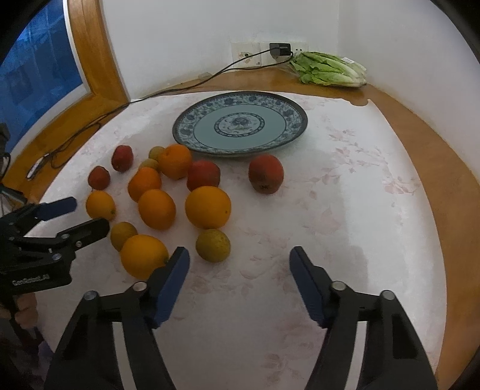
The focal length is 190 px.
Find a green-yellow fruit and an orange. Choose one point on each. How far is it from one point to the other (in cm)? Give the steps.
Green-yellow fruit: pixel (212, 245), depth ≈ 12.0 cm
Orange: pixel (207, 205), depth ≈ 12.8 cm
Offset in the image plane ≈ 2.7 cm
Depth offset = 12.8 - 12.0 = 0.8 cm
Distance = √(offset in the image plane² + depth offset²) = √(2.7² + 0.8²) = 2.8 cm
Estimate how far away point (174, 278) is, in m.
0.084
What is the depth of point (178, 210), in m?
0.161
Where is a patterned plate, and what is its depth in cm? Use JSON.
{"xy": [245, 122], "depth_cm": 23.4}
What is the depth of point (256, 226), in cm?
14.6
